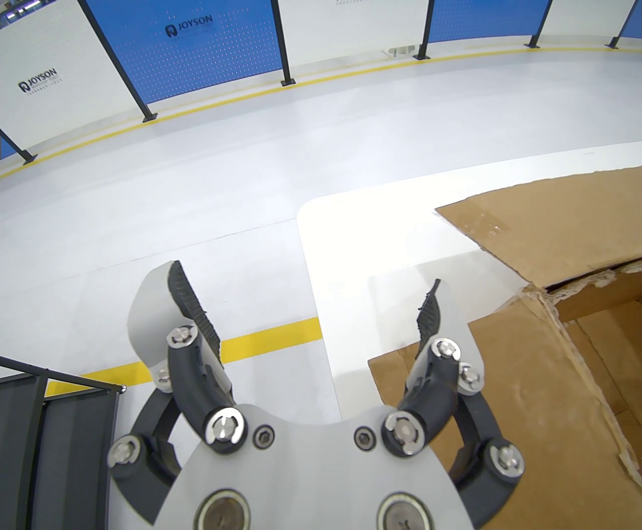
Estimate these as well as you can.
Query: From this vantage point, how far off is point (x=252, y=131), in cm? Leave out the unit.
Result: 186.6
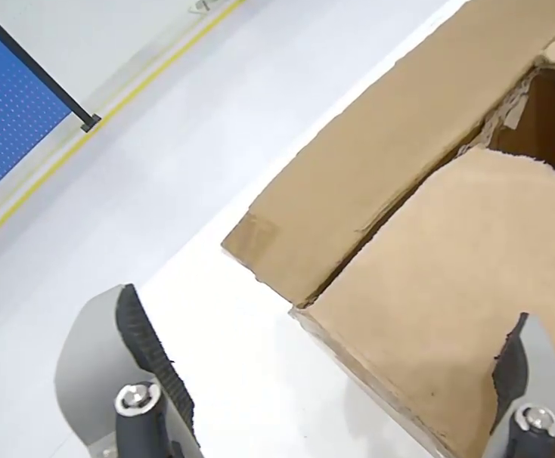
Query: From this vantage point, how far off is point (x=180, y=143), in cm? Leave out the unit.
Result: 199.9
